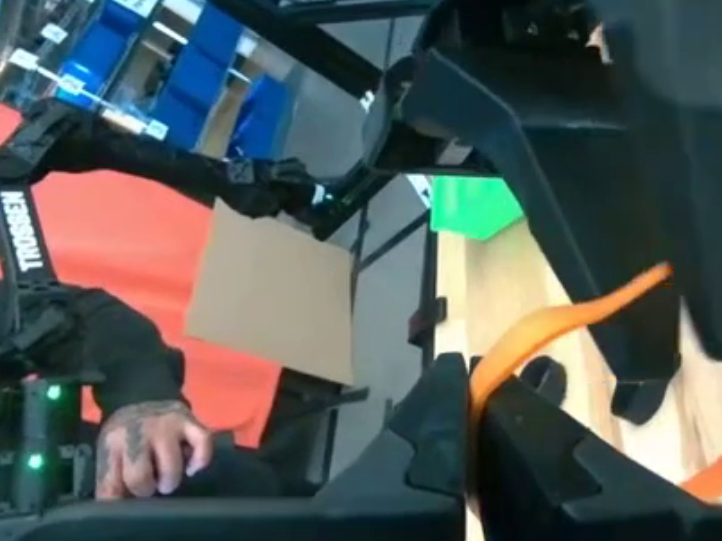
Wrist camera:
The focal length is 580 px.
Question: i need the depth for the point at x=624, y=31
A: 8 centimeters B: 4 centimeters C: 15 centimeters D: 28 centimeters
Answer: A

Question: What distance is the point at x=104, y=183 from the camera at?
A: 67 centimeters B: 241 centimeters C: 456 centimeters D: 127 centimeters
Answer: B

Question: What's the range from the camera to the point at x=27, y=61?
A: 105 centimeters B: 345 centimeters C: 156 centimeters D: 232 centimeters
Answer: B

Question: Find the depth of the point at x=653, y=9.
A: 4 centimeters B: 8 centimeters
Answer: B

Question: Measure the point at x=27, y=61 to the point at x=653, y=9, straight line.
A: 112 centimeters B: 404 centimeters C: 213 centimeters
Answer: B

Question: What's the z-distance of the point at x=699, y=180 from the camera?
A: 14 centimeters B: 8 centimeters
Answer: B

Question: What's the 3D distance the point at x=104, y=183 to the point at x=699, y=180?
A: 258 centimeters B: 908 centimeters C: 484 centimeters
Answer: A

Question: How far from the camera would you say the point at x=312, y=22 is?
A: 108 centimeters B: 36 centimeters C: 21 centimeters D: 63 centimeters
Answer: D

